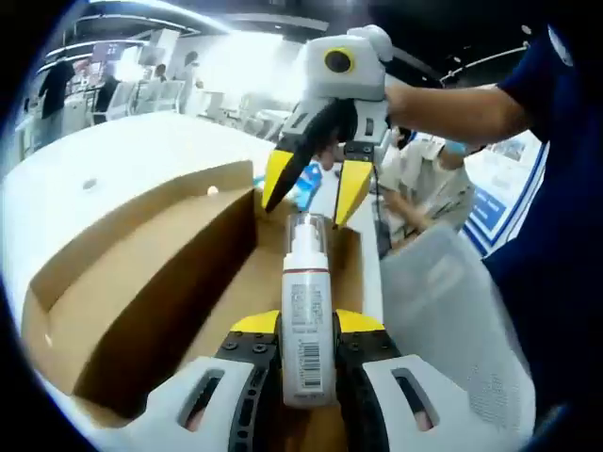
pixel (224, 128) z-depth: 30.5 in.
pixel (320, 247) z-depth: 4.7 in.
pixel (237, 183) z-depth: 10.2 in.
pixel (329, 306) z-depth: 3.9 in.
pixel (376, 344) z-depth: 2.8 in.
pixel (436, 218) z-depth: 31.6 in.
